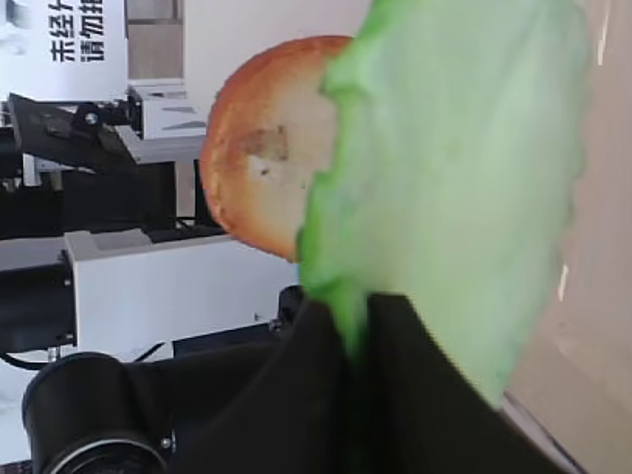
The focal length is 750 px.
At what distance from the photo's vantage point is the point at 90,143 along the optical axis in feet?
3.925

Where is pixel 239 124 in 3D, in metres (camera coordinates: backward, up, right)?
(-0.281, 0.042, -0.029)

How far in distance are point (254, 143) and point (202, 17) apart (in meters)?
0.373

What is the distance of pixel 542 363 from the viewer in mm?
268

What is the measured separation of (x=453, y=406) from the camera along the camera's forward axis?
0.084 meters

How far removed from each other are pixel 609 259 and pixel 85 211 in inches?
80.49

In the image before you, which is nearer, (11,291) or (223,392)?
(223,392)

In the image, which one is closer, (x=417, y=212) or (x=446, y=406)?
(x=446, y=406)

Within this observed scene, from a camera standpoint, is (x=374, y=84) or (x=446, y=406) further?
(x=374, y=84)

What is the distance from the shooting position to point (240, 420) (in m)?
0.083

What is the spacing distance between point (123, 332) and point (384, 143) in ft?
2.869

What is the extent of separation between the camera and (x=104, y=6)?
273.0 centimetres

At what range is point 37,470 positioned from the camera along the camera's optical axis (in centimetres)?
39.8

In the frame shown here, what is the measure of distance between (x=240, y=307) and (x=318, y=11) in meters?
0.648

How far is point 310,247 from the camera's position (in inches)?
4.74

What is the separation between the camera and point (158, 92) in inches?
49.35

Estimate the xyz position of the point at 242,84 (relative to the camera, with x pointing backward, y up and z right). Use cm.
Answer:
(-27.8, 5.6, -2.7)

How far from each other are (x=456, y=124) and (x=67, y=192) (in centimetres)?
209.2

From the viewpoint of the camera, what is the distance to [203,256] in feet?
3.169

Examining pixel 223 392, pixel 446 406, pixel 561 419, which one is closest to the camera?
pixel 446 406

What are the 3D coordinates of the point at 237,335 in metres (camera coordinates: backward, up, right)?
(-1.032, -0.131, -0.104)

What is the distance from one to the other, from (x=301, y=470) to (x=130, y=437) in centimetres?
34.4

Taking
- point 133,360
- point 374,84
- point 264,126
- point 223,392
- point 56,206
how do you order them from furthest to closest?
point 56,206
point 133,360
point 223,392
point 264,126
point 374,84
